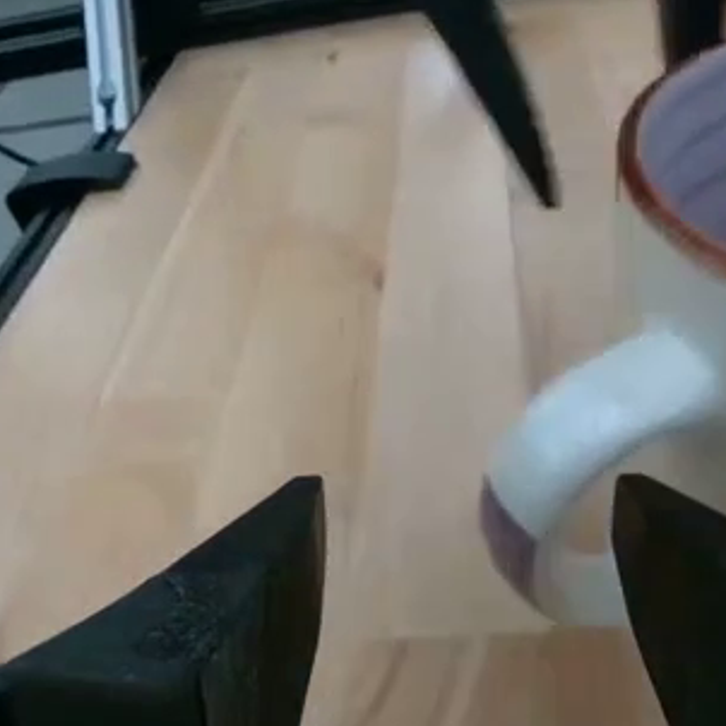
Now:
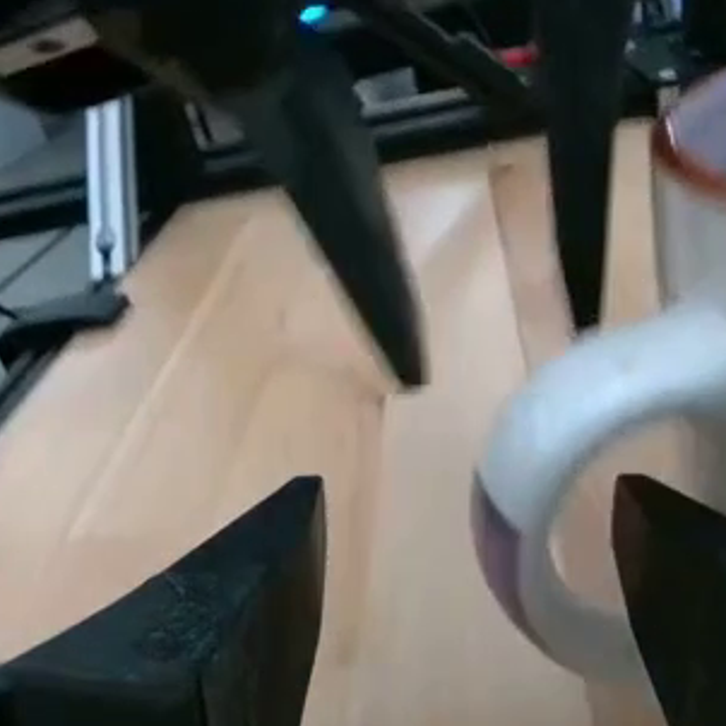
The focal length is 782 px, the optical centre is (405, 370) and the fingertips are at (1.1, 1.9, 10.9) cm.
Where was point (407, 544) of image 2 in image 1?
[401, 425]
